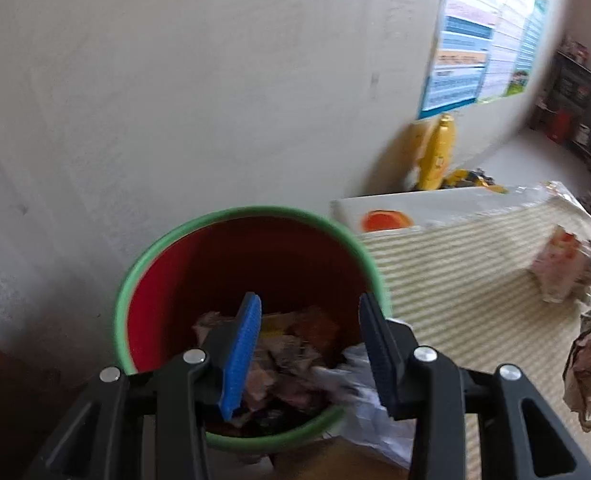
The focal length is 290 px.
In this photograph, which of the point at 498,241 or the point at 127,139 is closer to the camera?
the point at 127,139

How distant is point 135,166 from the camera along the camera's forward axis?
0.328 m

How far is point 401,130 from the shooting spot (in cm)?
64.1

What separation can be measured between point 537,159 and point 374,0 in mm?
1770

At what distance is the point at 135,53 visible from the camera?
9.21 inches

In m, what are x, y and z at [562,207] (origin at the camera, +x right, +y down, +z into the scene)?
(0.492, -0.054, 0.375)

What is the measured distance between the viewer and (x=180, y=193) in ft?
1.317

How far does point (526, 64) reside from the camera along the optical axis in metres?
0.929

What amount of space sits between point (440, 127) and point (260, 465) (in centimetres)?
90.2

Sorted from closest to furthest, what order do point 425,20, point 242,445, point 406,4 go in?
point 242,445 → point 406,4 → point 425,20

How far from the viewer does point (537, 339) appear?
0.777 ft

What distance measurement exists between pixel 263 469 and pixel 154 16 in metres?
0.798

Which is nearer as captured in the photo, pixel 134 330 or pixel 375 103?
pixel 134 330

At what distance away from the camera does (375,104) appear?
525 mm

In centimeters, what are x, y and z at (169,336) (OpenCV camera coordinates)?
(-15.2, 11.5, 31.7)

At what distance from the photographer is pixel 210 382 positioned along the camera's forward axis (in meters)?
0.072

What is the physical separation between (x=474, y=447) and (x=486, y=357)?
9.4 centimetres

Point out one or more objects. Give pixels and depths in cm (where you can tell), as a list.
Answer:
- red bin (237,222): 32.3 cm
- white paper wad (361,403)
